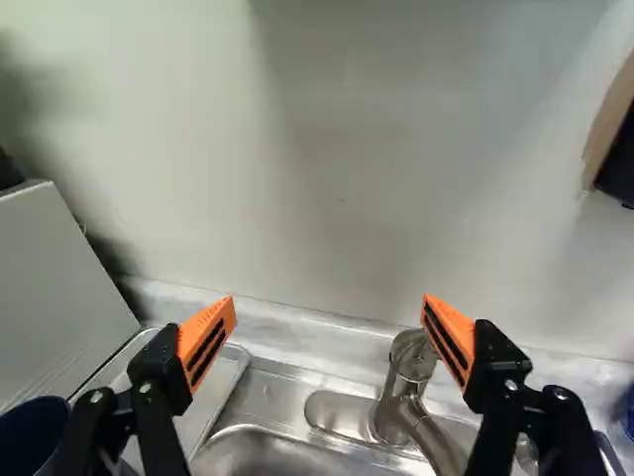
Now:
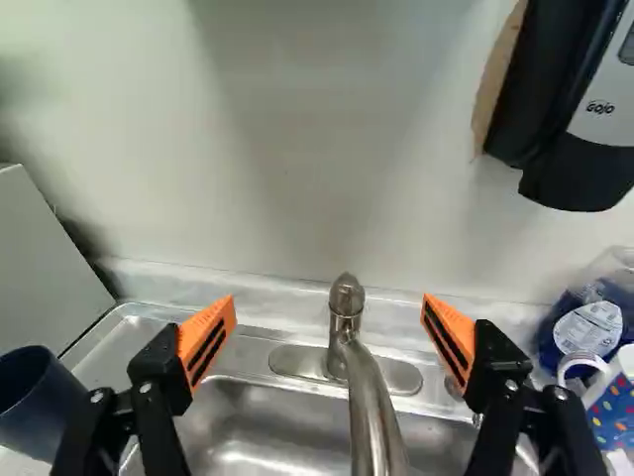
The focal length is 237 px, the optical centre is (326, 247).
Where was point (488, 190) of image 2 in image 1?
[593, 231]
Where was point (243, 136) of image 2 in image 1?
[296, 158]
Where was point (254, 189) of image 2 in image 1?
[301, 217]
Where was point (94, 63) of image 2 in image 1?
[137, 75]
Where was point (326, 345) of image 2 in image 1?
[371, 395]
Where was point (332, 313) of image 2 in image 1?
[391, 370]
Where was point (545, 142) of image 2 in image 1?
out of view
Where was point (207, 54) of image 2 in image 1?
[266, 66]
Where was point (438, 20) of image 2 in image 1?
[558, 30]
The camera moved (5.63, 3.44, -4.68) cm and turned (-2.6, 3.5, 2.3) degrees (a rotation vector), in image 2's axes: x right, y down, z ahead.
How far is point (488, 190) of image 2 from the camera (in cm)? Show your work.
Same point in image 1: (593, 231)
Lens distortion: too large to triangulate
Depth ≈ 30.8 cm
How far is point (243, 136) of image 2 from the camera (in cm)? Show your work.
Same point in image 1: (296, 158)
Lens distortion: small
Corrected for the turn = (296, 158) rotated by (2.6, -3.5, -2.3) degrees = (277, 146)
Disparity in x = 277 − 243 = 34 px
Pixels from centre = 277 − 326 = -49 px
Depth = (focal length × move right − pixels from centre × move ahead) / disparity = (237 × 5.63 − (-49) × (-4.68)) / 34 = (1334.31 − 229.32) / 34 = 1104.99 / 34 = 32.5 cm
